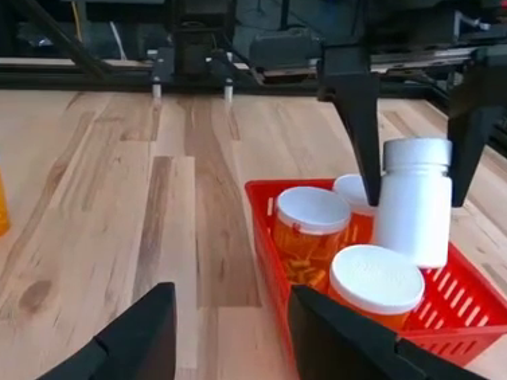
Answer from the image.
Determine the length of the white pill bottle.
64 millimeters
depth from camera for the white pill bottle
229 millimeters
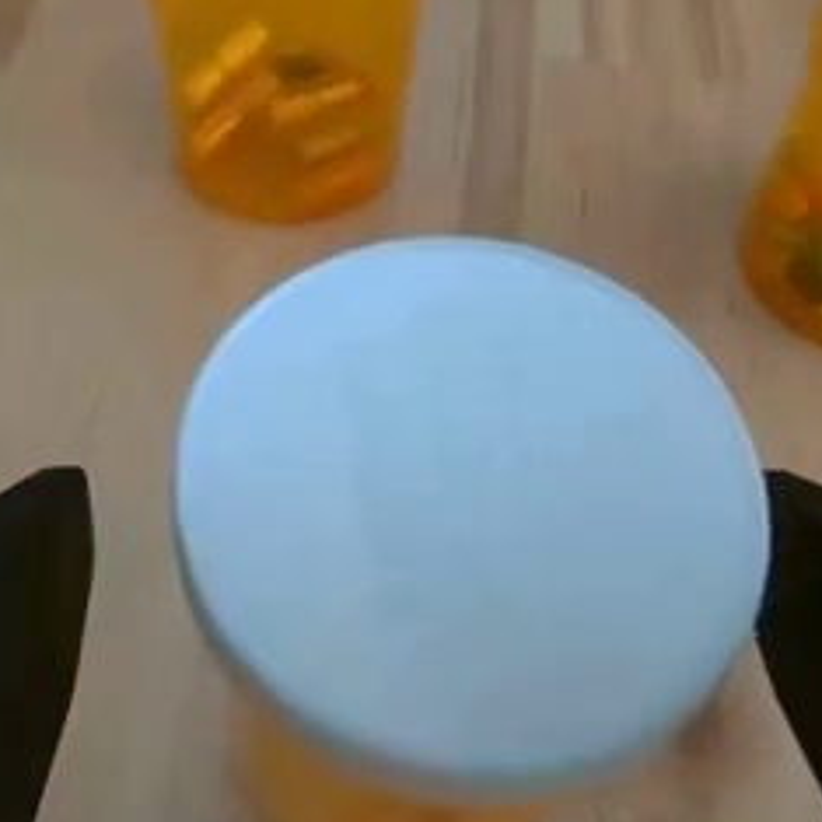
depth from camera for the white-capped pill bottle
81 millimeters
